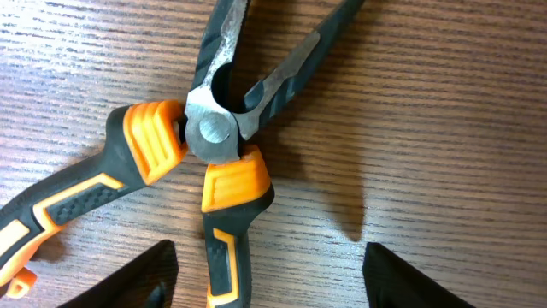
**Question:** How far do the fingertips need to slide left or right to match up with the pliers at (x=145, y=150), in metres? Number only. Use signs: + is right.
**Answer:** -0.032

